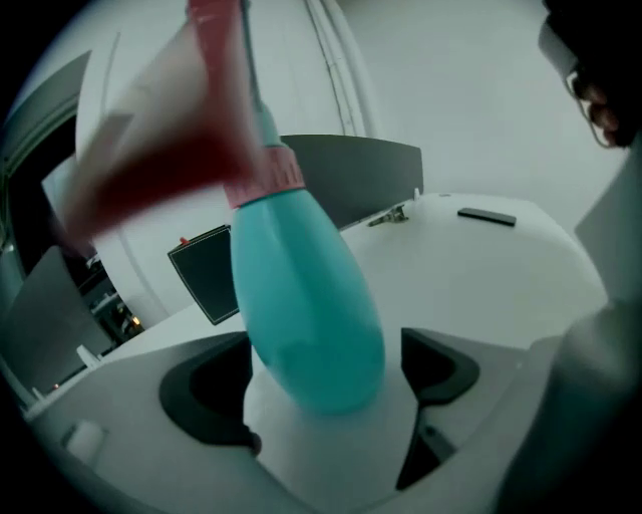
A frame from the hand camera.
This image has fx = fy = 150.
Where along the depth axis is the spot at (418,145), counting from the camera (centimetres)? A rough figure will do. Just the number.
58
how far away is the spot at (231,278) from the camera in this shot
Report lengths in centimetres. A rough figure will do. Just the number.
18
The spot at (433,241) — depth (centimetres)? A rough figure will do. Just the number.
26
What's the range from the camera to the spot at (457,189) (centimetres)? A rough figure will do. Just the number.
57
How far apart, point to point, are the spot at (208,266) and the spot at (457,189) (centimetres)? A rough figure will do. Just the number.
97
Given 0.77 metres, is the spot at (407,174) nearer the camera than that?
yes
